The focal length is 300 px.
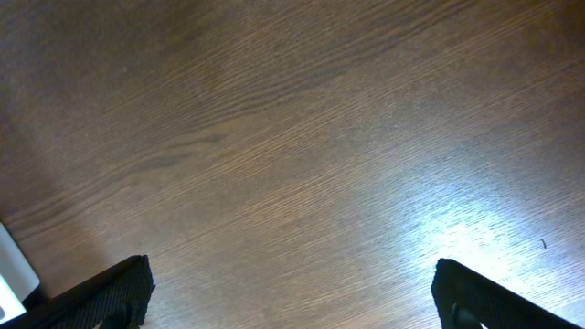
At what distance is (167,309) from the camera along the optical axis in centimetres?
31.2

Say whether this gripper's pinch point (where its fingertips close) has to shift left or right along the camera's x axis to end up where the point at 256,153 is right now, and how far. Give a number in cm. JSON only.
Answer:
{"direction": "left", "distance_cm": 3.1}

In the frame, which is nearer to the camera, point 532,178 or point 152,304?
point 532,178

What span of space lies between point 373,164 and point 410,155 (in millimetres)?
34

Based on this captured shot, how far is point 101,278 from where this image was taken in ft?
0.245

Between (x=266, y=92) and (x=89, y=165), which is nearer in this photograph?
(x=266, y=92)

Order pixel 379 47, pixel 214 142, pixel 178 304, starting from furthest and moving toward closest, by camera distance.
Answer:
pixel 178 304, pixel 214 142, pixel 379 47

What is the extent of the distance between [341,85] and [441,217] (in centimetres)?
15.3

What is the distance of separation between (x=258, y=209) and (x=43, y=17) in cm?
26.1

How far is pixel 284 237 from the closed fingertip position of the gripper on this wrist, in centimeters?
19.7

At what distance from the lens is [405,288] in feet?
0.955

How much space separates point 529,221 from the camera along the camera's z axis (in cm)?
27.1

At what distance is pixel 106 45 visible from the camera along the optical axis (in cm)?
26.6

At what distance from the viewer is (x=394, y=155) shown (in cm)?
26.8

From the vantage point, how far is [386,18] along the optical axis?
24.7cm

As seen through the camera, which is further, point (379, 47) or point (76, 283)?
point (76, 283)

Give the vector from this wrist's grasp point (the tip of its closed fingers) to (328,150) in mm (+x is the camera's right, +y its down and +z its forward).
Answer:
(35, -47, 176)

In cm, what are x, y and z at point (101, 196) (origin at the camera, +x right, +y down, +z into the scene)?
(-18.7, 3.3, 29.3)

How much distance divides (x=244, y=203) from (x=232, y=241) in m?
0.042

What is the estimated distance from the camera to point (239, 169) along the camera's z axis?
27.9 cm

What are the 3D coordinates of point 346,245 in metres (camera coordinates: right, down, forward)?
(0.055, 0.079, 0.286)

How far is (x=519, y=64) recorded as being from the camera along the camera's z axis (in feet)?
0.810

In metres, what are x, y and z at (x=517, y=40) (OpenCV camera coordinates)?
(0.189, -0.102, 0.244)

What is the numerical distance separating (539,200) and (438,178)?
9.5 centimetres

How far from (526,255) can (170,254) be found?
34.5 cm

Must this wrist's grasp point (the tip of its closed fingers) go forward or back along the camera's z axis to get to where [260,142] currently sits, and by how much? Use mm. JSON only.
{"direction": "forward", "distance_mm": 178}

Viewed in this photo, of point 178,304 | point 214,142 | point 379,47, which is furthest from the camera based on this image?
point 178,304
